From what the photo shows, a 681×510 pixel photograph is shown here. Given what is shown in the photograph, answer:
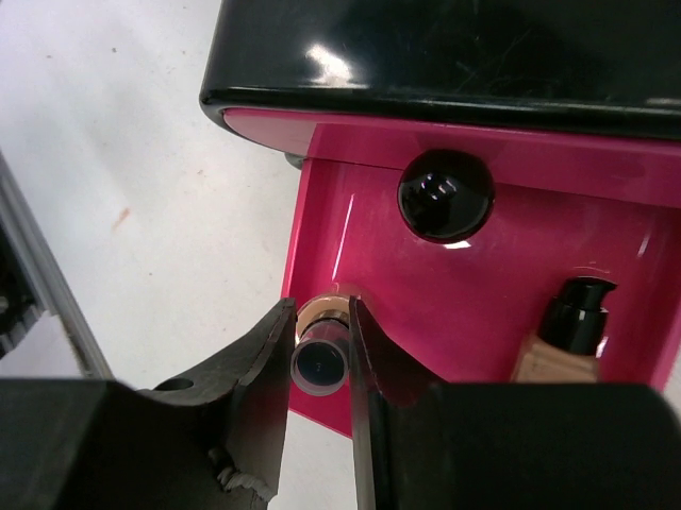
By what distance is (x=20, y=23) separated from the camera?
529 mm

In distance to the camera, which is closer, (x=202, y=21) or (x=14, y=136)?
(x=202, y=21)

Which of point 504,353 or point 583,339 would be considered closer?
point 583,339

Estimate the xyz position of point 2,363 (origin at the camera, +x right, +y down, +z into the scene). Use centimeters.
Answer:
(-39.5, 12.0, 48.1)

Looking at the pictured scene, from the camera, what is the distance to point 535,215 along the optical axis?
0.192 meters

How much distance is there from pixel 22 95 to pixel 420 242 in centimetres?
56.4

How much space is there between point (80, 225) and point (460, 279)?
1.365 ft

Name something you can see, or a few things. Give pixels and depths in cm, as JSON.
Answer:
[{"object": "tan bottle", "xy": [321, 362], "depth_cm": 14.0}]

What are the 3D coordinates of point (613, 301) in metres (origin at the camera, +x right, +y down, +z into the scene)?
(0.118, 0.017, 0.178)

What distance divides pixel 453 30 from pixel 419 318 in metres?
0.152

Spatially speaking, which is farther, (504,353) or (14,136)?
(14,136)

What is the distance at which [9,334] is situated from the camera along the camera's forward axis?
48.2 cm

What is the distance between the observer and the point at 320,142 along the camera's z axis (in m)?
0.154

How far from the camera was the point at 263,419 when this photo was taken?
0.296 feet

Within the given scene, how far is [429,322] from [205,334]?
0.217 metres

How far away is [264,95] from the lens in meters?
0.125

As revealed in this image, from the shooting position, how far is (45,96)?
49.4 cm

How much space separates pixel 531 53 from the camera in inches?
3.70
